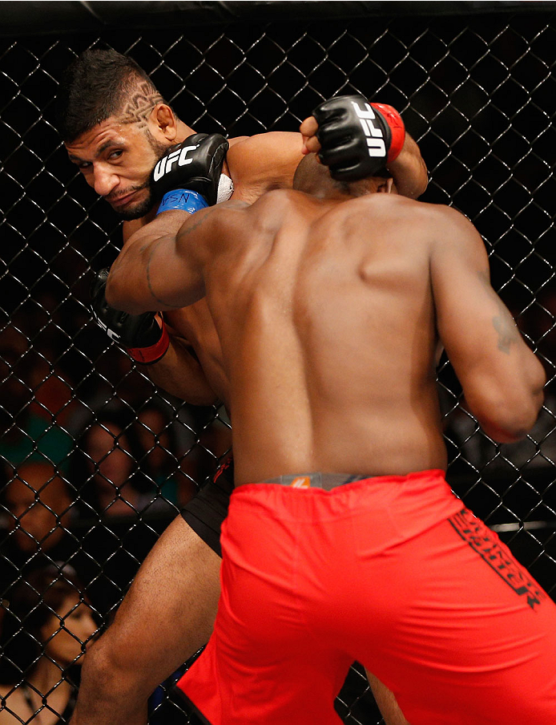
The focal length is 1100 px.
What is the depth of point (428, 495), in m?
1.512
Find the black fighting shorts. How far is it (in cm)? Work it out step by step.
Pixel: (211, 506)
Edges: (201, 538), (230, 454)
Size in pixels = sqrt((230 - 201)**2 + (538 - 454)**2) = 89 px
Actual size ~ 16.6 cm
Distance = focal length * actual size / size in pixels = 1100 * 16.6 / 89 = 205.2 cm
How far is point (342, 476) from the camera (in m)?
1.514
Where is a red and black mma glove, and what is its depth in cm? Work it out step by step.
Pixel: (129, 326)
Edges: (90, 289), (162, 357)
Size in pixels = sqrt((162 - 90)**2 + (357 - 289)**2) = 99 px
Actual size ~ 19.2 cm
Distance = focal length * actual size / size in pixels = 1100 * 19.2 / 99 = 213.3 cm
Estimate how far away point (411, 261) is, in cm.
153.7
